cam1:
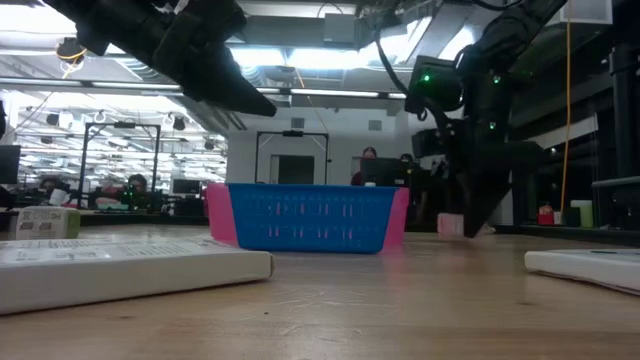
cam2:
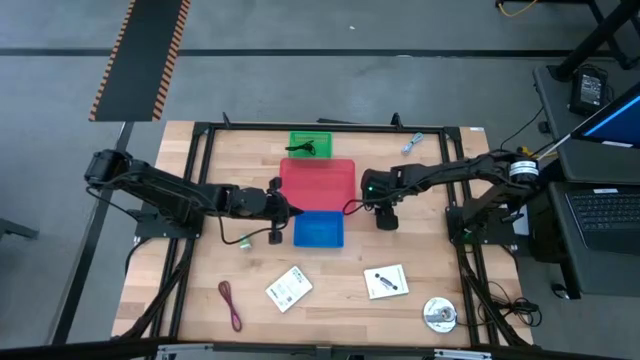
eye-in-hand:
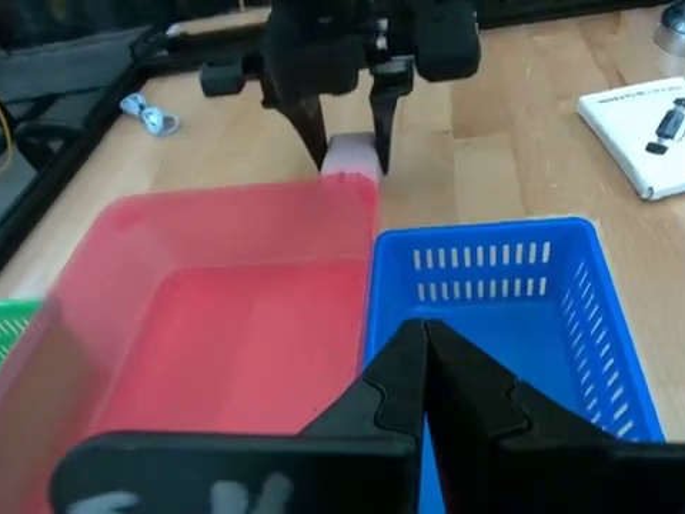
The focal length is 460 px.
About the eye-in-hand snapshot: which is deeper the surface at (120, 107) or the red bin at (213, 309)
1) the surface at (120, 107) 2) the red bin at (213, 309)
1
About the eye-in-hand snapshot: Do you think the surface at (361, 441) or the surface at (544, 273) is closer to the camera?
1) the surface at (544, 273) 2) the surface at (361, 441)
2
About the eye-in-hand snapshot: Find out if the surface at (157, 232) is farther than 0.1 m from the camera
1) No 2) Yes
2
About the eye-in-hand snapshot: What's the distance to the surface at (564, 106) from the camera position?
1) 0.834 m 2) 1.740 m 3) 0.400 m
3
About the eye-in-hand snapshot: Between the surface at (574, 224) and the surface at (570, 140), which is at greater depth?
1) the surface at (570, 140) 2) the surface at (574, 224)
1
